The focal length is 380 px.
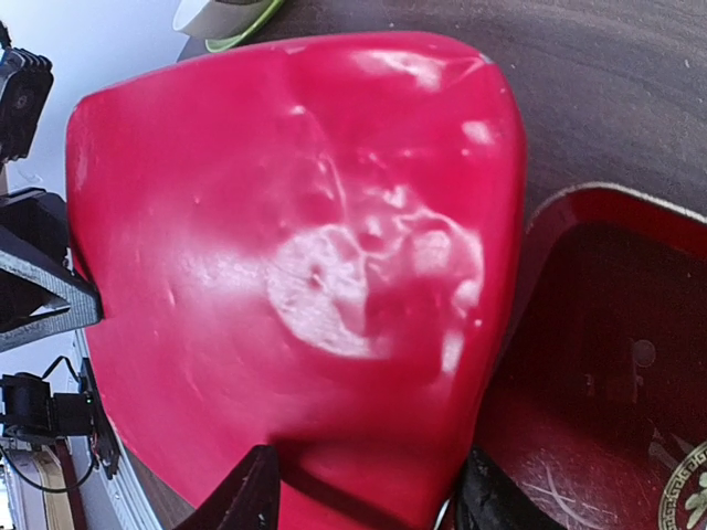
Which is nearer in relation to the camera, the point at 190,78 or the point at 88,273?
the point at 190,78

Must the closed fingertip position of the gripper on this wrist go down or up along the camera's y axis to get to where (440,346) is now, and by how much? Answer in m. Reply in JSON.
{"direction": "up", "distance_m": 0.039}

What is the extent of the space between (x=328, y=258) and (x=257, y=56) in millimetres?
48

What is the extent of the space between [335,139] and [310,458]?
76 mm

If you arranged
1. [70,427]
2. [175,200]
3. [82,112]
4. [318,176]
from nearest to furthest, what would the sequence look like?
1. [318,176]
2. [175,200]
3. [82,112]
4. [70,427]

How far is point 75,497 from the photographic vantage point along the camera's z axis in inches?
19.21

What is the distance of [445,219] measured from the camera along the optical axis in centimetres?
6.1

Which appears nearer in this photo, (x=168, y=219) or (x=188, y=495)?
(x=168, y=219)

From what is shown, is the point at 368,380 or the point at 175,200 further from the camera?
the point at 175,200

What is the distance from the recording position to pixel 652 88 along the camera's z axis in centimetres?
11.2

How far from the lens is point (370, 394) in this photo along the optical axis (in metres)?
0.074

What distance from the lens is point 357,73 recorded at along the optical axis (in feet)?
0.205

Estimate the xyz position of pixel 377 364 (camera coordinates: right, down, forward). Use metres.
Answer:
(0.004, 0.020, 0.072)

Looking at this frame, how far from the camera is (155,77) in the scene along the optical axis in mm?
95

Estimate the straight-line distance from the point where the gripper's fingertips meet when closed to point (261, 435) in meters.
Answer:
0.029

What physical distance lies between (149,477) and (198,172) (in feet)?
1.227

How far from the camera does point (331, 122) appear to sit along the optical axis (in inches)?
2.65

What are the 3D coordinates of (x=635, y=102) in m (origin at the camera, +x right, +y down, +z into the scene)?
(0.116, -0.067, 0.117)

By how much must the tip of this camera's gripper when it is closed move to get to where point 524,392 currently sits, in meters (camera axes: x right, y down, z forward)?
(0.062, -0.004, 0.037)

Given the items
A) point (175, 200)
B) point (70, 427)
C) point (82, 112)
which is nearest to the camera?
point (175, 200)

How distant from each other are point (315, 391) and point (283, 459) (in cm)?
2.8

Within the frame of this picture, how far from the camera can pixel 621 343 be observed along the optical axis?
0.111 m

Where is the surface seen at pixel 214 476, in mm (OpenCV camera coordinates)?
(-52, 78, 114)

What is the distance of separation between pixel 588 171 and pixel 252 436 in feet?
0.501

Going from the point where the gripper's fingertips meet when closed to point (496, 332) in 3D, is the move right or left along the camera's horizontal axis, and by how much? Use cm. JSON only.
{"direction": "right", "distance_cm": 2.3}

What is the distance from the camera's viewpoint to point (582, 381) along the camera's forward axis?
11.7 cm

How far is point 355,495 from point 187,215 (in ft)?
0.280
